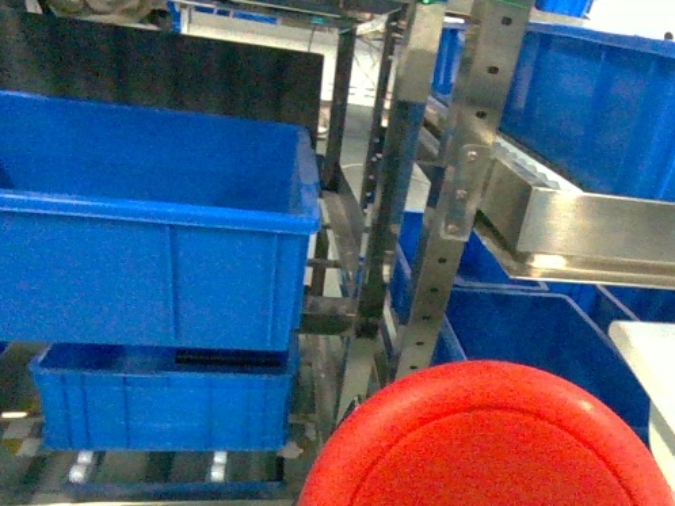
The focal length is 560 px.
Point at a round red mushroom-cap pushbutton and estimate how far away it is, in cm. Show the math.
Location: (492, 489)
Opposite edges: (307, 482), (666, 482)
Size in pixels = 666 − 307 = 359 px
Real size ≈ 4.6 cm
Depth = focal length × real size / size in pixels = 560 × 4.6 / 359 = 7.2 cm
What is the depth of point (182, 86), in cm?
74.5
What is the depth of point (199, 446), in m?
0.935
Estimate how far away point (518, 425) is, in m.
0.071
